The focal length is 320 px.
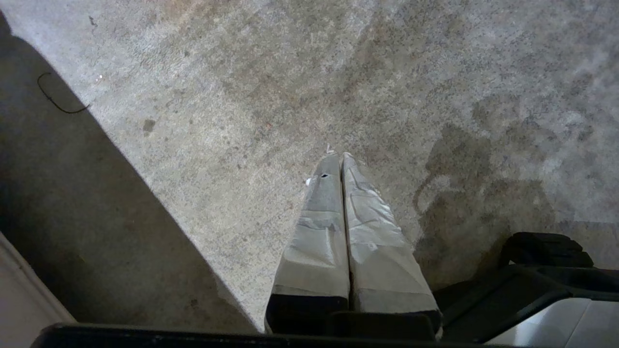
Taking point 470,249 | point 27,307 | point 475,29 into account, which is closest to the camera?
point 27,307

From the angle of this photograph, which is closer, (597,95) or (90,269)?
(597,95)

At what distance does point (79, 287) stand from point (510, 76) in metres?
0.832

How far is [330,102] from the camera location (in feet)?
1.680

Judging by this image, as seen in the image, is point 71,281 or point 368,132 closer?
point 368,132

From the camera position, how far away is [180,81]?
20.41 inches

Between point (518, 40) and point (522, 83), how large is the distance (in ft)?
0.220

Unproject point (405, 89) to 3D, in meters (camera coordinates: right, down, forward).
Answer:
(0.158, -0.147, 0.505)

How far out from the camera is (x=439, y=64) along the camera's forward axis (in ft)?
1.633

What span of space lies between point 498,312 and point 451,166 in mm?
260

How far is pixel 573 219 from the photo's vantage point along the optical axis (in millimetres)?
520

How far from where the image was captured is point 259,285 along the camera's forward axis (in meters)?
0.557

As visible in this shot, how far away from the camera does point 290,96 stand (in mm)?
513

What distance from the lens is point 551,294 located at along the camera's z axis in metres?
0.287

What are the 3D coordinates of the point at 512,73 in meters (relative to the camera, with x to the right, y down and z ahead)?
(0.326, -0.170, 0.495)

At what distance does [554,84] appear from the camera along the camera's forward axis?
494mm

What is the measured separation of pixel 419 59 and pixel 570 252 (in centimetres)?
35.3

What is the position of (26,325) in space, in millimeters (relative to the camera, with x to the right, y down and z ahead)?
(-336, 173, 373)

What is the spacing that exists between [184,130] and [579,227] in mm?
687

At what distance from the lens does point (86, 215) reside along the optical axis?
0.553 meters

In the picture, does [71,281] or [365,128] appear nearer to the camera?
[365,128]

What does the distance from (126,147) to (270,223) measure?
28.0 centimetres

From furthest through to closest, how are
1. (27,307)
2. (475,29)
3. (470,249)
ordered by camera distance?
(470,249) > (475,29) > (27,307)
